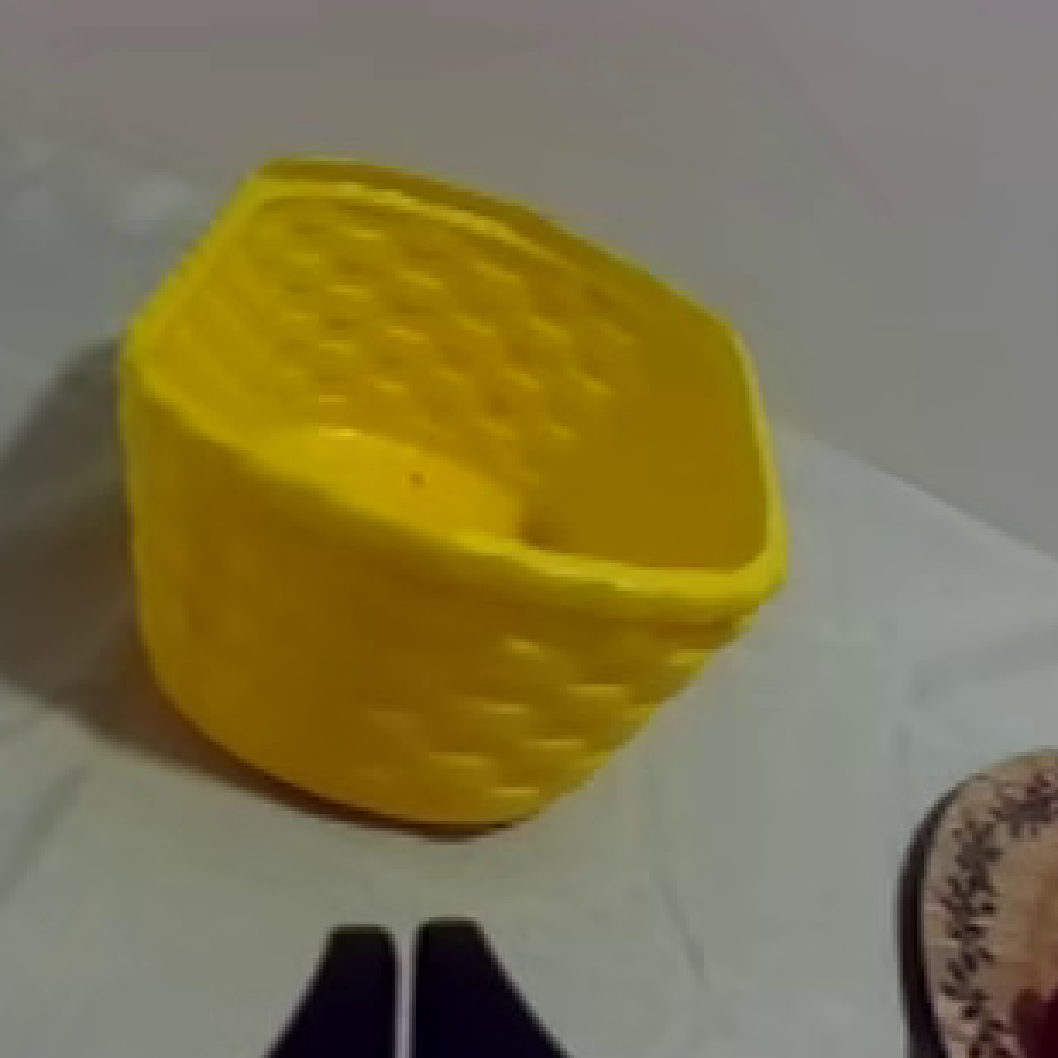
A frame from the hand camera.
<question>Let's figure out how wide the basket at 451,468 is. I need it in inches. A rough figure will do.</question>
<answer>7 in</answer>
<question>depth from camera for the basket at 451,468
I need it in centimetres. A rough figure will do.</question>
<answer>54 cm</answer>
